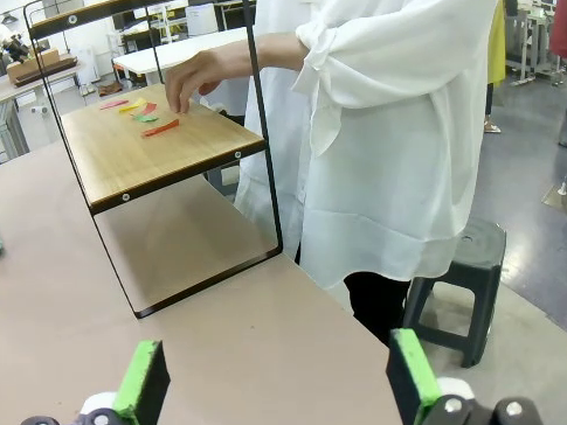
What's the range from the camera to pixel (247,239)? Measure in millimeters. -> ~584mm
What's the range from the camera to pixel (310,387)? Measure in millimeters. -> ~375mm
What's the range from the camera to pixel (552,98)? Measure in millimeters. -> ~3217mm
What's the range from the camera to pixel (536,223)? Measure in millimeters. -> ~1804mm
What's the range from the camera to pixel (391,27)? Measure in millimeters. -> ~380mm
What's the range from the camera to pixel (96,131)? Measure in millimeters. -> ~564mm
